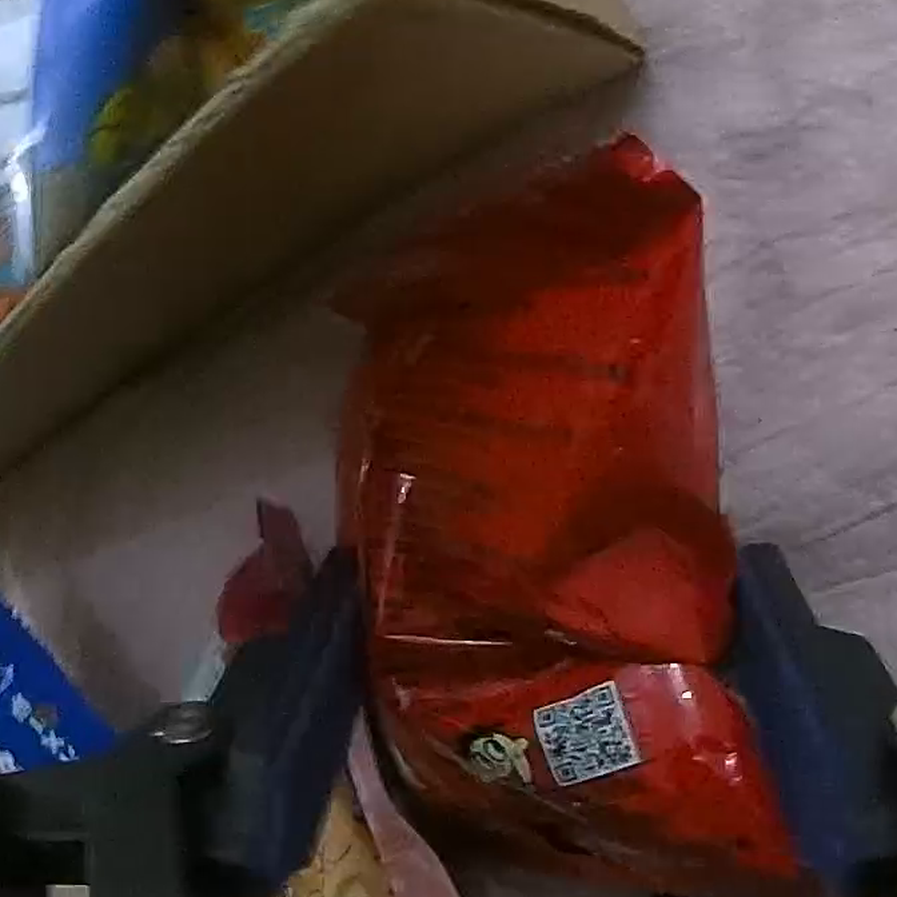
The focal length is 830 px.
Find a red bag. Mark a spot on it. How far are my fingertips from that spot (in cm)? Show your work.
Where the fingertips would meet: pixel (560, 583), depth ~ 12.9 cm
Red bag: pixel (531, 434), depth ~ 8.7 cm
Ahead = object depth - fingertip depth = 8.7 - 12.9 = -4.2 cm
Right of the fingertips ~ -0.3 cm
Down from the fingertips ~ -2.8 cm
Total distance = sqrt(ahead**2 + right**2 + down**2) = sqrt((-4.2)**2 + (-0.3)**2 + (-2.8)**2) = 5.1 cm
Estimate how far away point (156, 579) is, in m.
0.185
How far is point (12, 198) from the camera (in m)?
0.099
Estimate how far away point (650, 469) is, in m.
0.085
